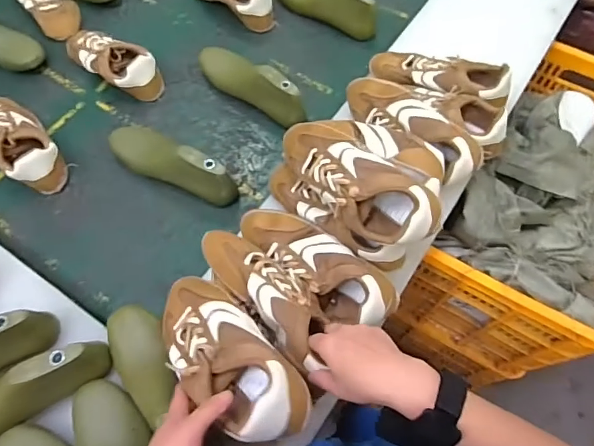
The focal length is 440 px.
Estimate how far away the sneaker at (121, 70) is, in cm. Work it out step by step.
Edges: (68, 39), (163, 92)
Actual size parallel to the image plane ≈ 20.3 cm
Size in the image = √((163 − 68)² + (92 − 39)²) = 109 px
Depth = focal length × actual size / size in the image = 440 × 20.3 / 109 = 81.9 cm
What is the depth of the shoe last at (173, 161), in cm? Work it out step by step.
Edges: (109, 135), (238, 193)
Actual size parallel to the image plane ≈ 22.9 cm
Size in the image = √((238 − 109)² + (193 − 135)²) = 141 px
Depth = focal length × actual size / size in the image = 440 × 22.9 / 141 = 71.5 cm
